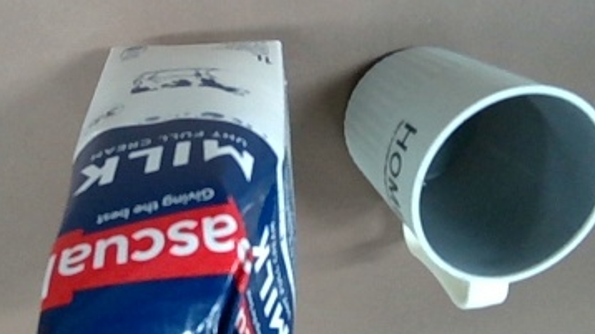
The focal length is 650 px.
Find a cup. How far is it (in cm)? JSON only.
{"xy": [491, 162], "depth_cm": 31.6}
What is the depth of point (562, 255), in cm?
26.0
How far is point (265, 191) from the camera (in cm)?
17.1
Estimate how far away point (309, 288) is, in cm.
36.5
